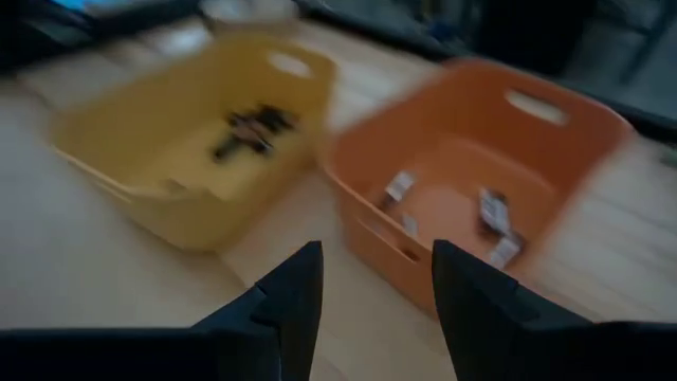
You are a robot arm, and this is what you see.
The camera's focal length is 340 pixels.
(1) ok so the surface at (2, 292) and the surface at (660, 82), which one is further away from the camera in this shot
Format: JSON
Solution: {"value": "surface at (660, 82)"}
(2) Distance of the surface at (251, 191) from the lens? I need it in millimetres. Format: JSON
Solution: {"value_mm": 246}
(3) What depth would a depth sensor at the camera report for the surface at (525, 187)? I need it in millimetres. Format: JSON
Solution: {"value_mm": 301}
